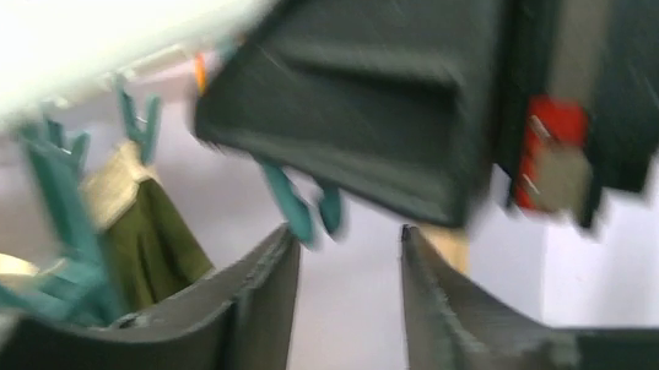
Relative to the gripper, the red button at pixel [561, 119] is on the right.
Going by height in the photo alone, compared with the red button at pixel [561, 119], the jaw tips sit lower.
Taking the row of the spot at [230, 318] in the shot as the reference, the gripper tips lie above it.
